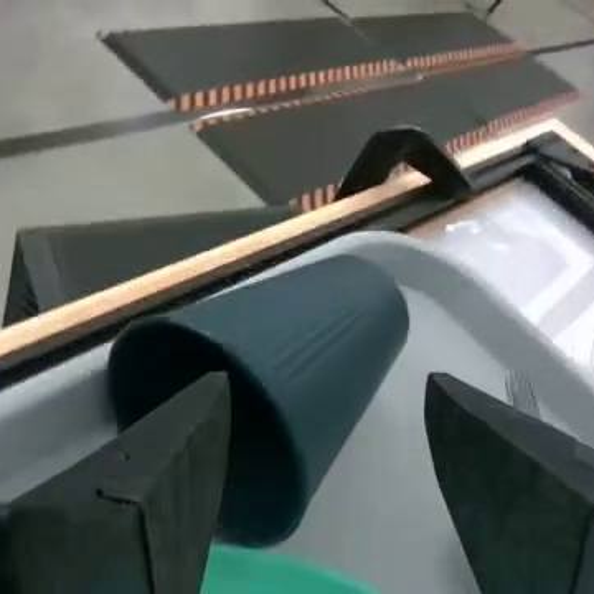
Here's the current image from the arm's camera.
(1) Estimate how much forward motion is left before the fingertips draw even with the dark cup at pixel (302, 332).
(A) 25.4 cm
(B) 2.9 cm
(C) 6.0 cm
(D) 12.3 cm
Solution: C
